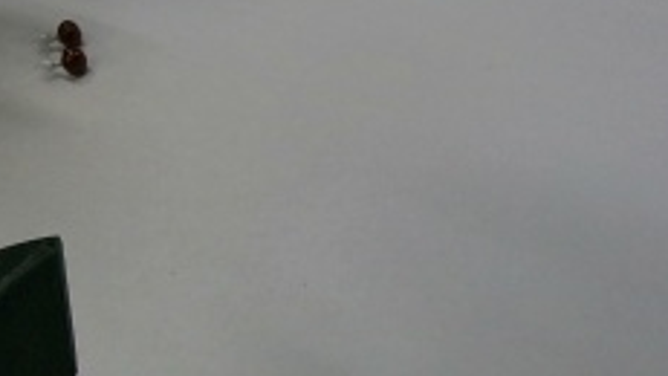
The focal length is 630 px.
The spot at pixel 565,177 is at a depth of 18.7 centimetres.
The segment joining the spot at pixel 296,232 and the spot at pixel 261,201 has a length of 1.7 centimetres.
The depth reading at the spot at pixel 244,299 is 16.7 centimetres.
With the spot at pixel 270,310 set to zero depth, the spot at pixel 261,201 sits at 2.8 centimetres.
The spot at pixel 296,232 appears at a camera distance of 18.2 centimetres.
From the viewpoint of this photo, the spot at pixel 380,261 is 17.2 centimetres away.
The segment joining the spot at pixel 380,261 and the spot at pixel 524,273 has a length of 3.8 centimetres.
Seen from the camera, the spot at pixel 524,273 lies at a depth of 16.5 centimetres.
